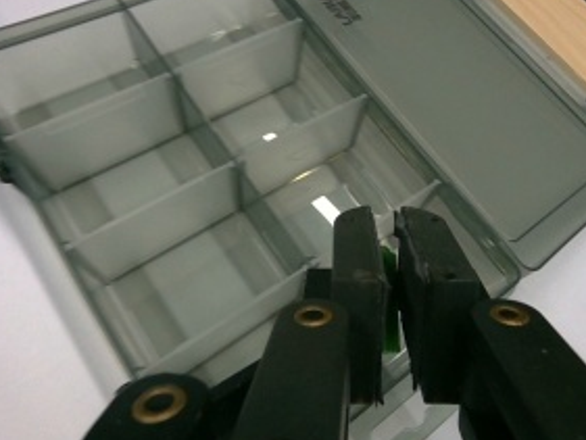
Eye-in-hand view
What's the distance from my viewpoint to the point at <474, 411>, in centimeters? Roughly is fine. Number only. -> 7
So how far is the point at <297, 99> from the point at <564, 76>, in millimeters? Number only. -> 160
